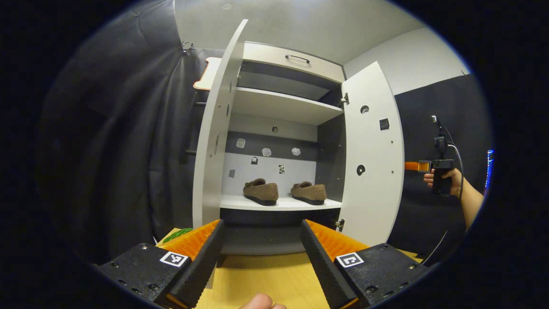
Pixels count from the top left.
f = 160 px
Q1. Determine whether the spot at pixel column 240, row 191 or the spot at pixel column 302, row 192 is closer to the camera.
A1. the spot at pixel column 302, row 192

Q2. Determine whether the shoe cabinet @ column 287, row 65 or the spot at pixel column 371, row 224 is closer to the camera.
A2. the spot at pixel column 371, row 224

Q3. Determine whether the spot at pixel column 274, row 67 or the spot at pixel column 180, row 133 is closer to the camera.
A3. the spot at pixel column 274, row 67

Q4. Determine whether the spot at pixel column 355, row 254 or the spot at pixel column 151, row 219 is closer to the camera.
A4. the spot at pixel column 355, row 254

